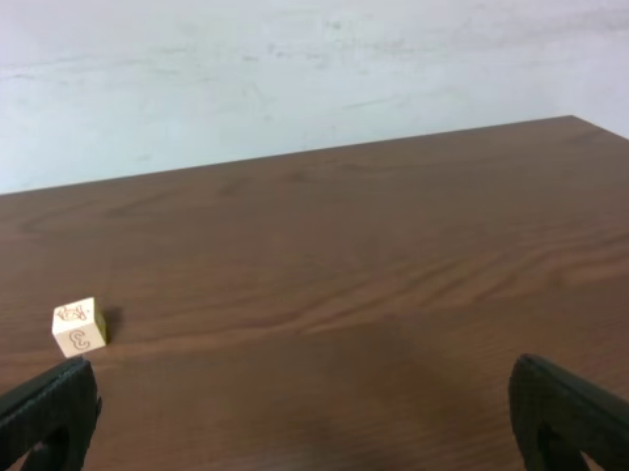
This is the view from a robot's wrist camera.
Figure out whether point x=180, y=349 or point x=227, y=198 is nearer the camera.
point x=180, y=349
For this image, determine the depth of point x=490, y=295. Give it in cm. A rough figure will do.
36
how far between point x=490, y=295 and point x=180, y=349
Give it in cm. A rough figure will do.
25
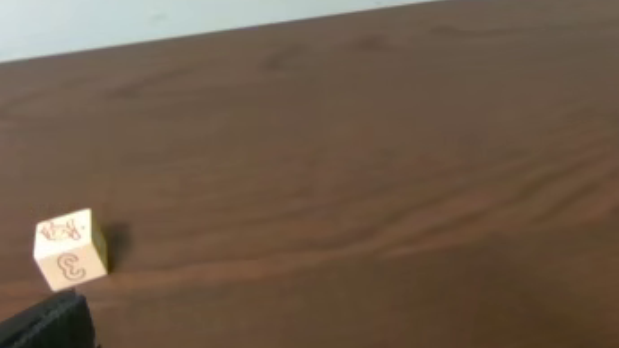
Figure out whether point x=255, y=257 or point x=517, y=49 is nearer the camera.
point x=255, y=257
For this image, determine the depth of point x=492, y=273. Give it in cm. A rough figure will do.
31
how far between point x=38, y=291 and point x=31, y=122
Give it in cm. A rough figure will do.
21
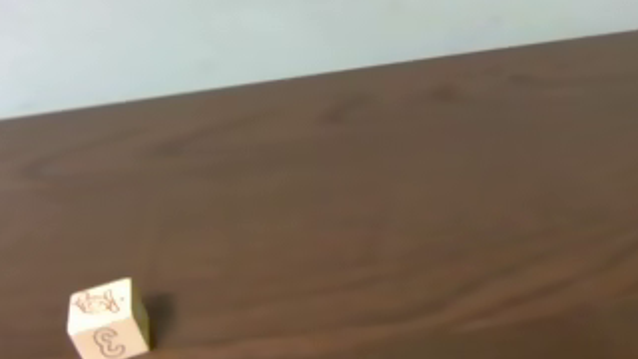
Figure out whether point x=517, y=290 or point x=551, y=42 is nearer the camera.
point x=517, y=290
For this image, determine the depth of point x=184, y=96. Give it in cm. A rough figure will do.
63
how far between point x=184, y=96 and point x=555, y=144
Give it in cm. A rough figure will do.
34
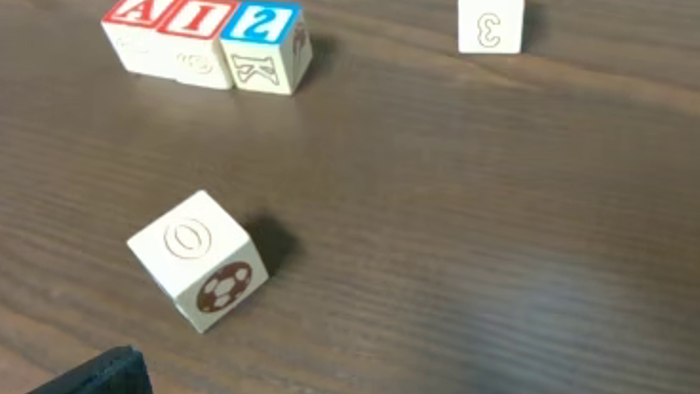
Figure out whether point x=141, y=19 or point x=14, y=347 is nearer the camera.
point x=14, y=347
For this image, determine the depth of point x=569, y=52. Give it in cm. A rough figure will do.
29
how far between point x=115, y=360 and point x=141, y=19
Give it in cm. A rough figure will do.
23
